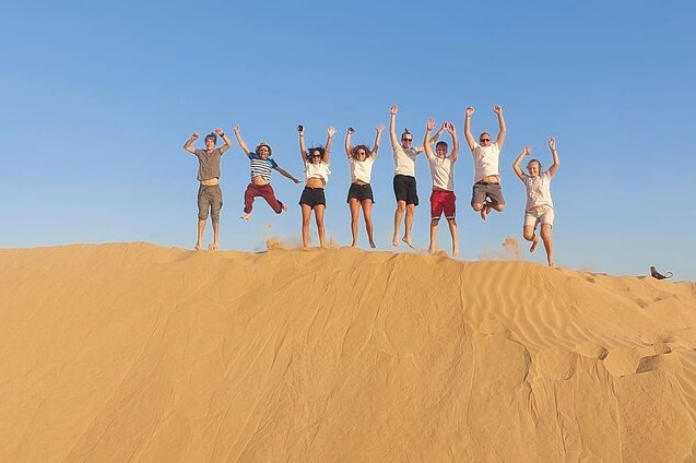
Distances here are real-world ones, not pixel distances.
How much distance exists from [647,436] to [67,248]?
6.85 metres

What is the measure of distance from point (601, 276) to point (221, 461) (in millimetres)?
6899

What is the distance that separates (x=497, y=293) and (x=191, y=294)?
3282mm

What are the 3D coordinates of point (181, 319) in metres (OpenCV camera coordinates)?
(-1.69, 0.90, 5.66)

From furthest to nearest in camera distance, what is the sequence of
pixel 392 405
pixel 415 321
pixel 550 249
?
pixel 550 249
pixel 415 321
pixel 392 405

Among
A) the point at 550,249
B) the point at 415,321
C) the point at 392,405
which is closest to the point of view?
the point at 392,405

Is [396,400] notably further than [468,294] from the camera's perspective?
No

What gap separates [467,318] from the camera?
537 centimetres

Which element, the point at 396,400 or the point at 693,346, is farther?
the point at 693,346

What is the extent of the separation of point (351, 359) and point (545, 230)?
3.80 meters

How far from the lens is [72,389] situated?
17.0ft

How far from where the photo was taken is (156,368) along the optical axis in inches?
204

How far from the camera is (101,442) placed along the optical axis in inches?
185

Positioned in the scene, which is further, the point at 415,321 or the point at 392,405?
the point at 415,321

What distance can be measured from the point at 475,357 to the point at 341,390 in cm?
120

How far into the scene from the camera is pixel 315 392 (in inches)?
187

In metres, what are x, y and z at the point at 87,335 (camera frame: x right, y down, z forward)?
(-2.65, 1.06, 5.67)

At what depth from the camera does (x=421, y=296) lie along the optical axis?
5644 millimetres

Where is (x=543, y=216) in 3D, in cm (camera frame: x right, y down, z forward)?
(266, -20, 750)

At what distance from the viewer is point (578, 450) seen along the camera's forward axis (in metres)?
4.04

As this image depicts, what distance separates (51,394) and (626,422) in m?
4.94

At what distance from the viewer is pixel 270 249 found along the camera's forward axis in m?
6.70

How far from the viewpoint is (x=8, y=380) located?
5.39 meters
